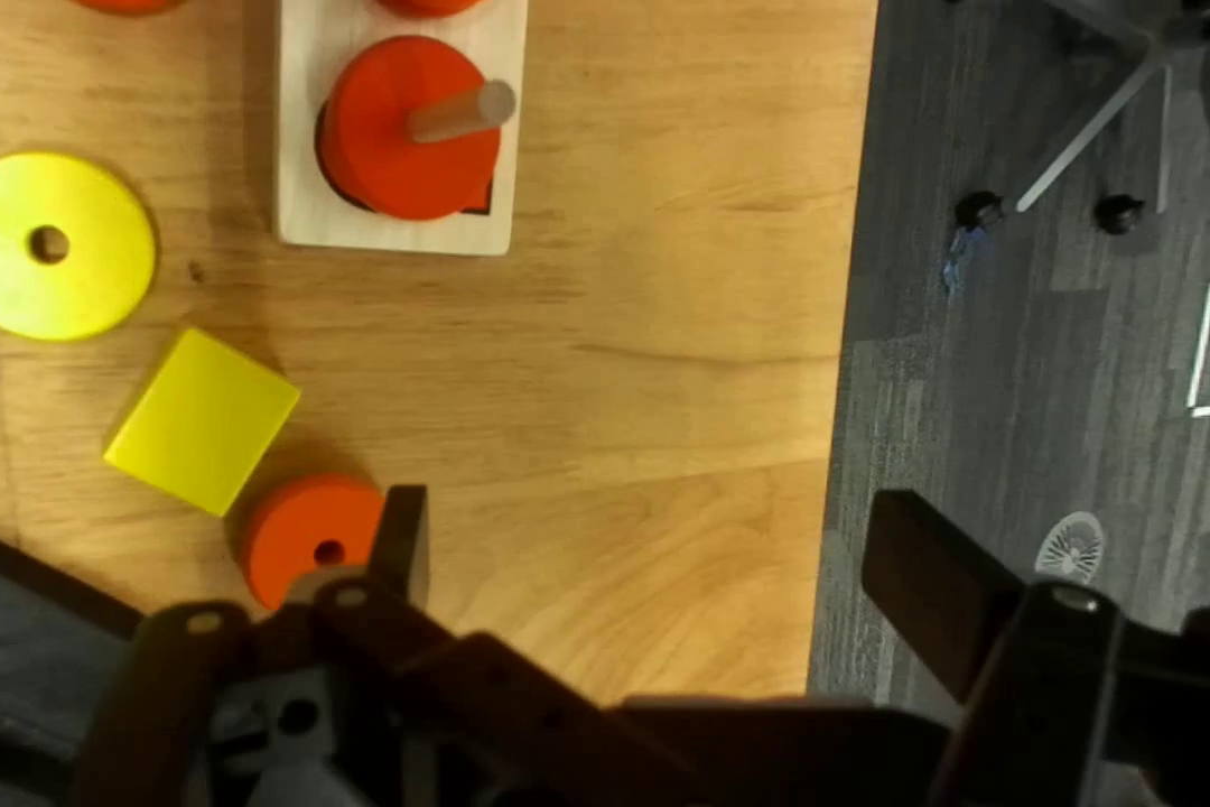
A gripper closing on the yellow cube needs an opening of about 2.7 centimetres.
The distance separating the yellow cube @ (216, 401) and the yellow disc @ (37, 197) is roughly 5.0 centimetres.
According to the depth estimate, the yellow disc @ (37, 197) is 15.6 centimetres from the camera.
